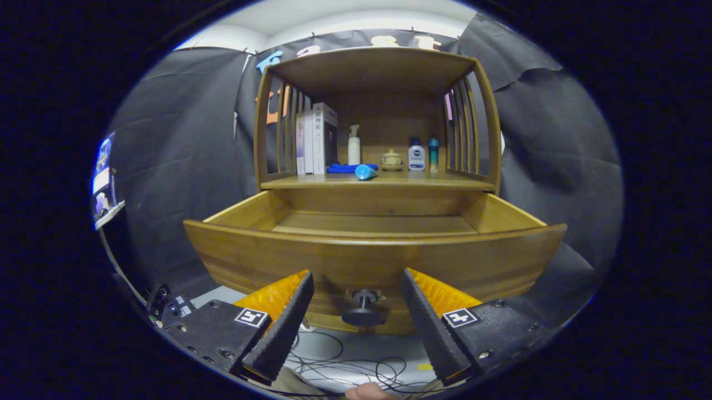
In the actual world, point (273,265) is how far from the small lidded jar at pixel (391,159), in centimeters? 53.1cm
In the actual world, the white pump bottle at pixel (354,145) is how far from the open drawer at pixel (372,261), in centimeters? 55.4cm
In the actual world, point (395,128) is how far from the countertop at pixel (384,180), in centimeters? 37.5cm
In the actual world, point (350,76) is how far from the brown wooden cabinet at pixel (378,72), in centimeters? 9.0cm
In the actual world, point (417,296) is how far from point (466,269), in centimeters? 7.6cm
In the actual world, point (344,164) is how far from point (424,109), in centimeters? 40.7cm
